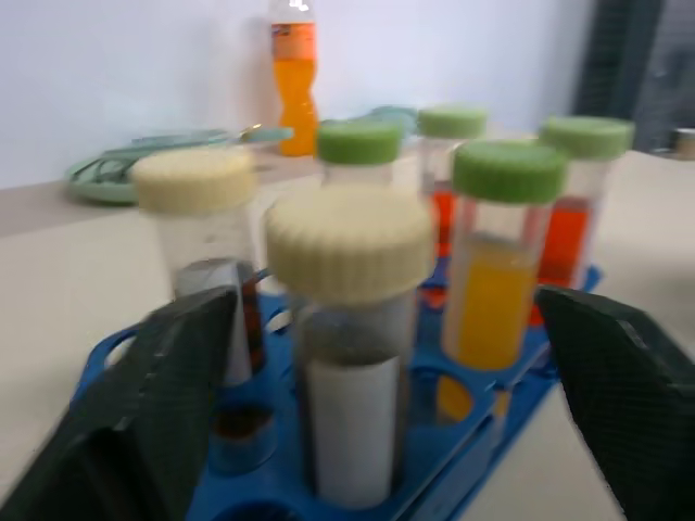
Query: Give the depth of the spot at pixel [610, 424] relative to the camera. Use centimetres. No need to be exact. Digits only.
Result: 7
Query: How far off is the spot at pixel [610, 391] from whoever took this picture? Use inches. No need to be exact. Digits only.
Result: 3
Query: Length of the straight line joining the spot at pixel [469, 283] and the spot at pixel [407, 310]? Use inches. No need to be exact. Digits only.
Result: 2
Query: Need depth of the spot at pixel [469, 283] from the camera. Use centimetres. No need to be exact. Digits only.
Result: 14
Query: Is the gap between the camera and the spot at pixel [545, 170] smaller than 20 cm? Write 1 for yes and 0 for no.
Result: 1
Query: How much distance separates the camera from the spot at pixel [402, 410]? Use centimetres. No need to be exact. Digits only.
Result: 10
